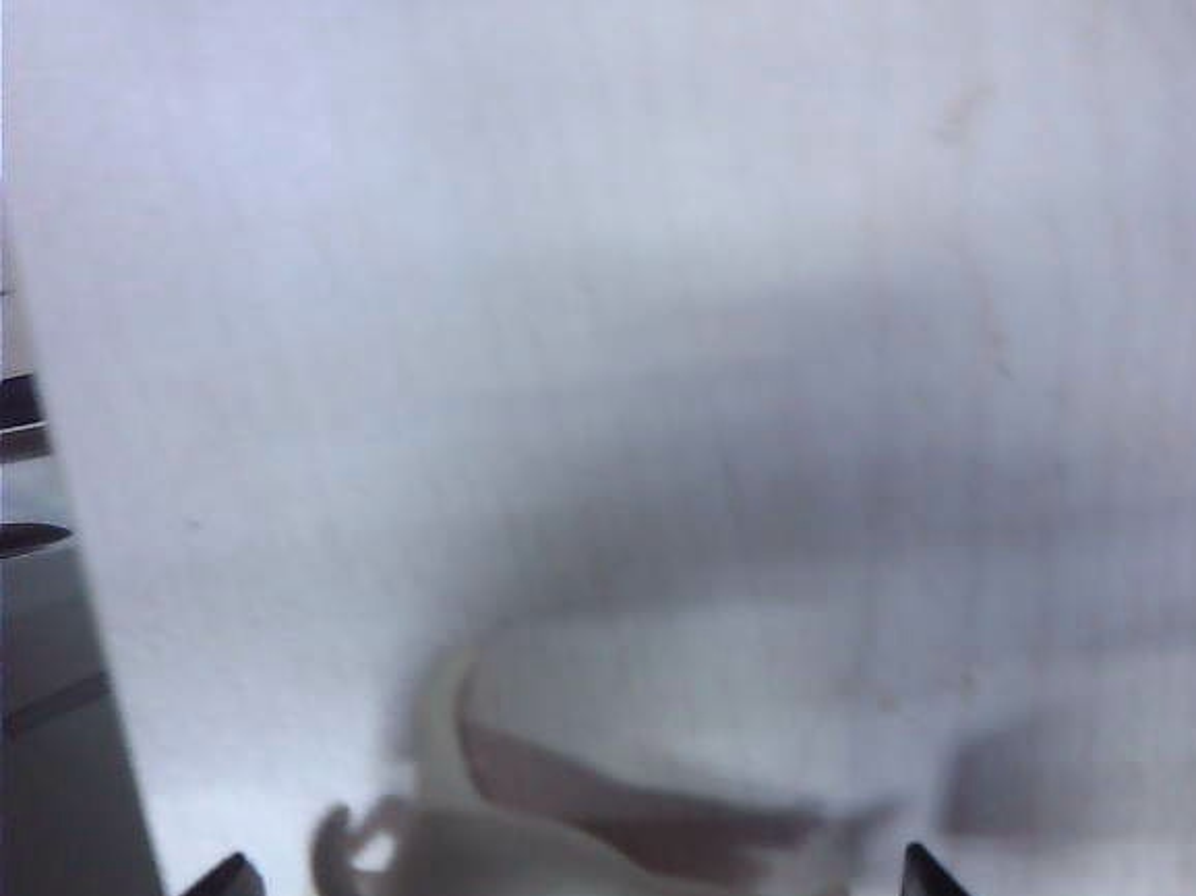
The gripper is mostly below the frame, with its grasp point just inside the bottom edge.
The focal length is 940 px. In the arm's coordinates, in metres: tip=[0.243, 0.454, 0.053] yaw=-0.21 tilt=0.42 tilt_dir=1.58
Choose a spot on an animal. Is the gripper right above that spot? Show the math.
Animal: pixel (541, 880)
Where the gripper would land: (614, 786)
Error right in the picture ≈ -0.007 m
Error up in the picture ≈ -0.008 m
Picture right, in the arm's axes = (cos(yaw), sin(yaw)) = (cos(-0.21), sin(-0.21)) = (0.978, -0.208)
Picture up, in the arm's axes = (-sin(yaw), cos(yaw)) = (0.208, 0.978)
Move = error right × picture right + error up × picture up = -0.007 × (0.978, -0.208) + (-0.008) × (0.208, 0.978) = (-0.009, -0.006) m
New position = tip + move = (0.243, 0.454) + (-0.009, -0.006) = (0.234, 0.448) m
Distance to move = √((-0.009)² + (-0.006)²) = 0.011 m
Lined up (within 0.02 m)? 0.011 < 0.02, so yes
